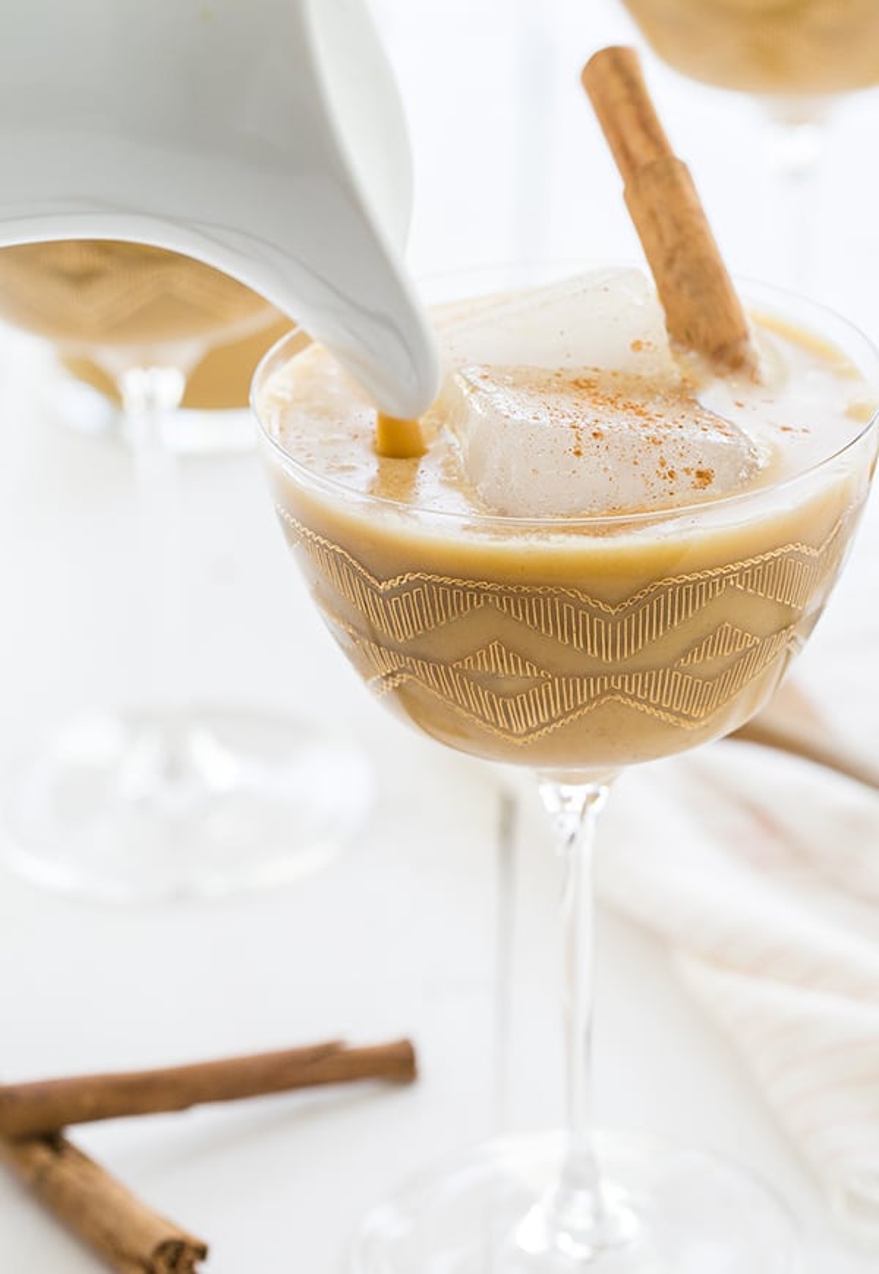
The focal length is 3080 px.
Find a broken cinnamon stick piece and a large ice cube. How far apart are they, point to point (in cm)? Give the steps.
Broken cinnamon stick piece: at (667, 217), depth ≈ 47.4 cm
Large ice cube: at (591, 442), depth ≈ 43.9 cm
Difference in the image plane ≈ 3.9 cm
Depth difference = 47.4 - 43.9 = 3.5 cm
Total distance = √(difference in the image plane² + depth difference²) = √(3.9² + 3.5²) = 5.2 cm
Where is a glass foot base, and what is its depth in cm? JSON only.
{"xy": [638, 1217], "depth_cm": 52.9}
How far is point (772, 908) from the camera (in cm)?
56.2
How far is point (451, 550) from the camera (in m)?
0.438
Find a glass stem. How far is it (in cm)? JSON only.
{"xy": [579, 1166], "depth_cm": 52.0}
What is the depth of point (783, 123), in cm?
69.4
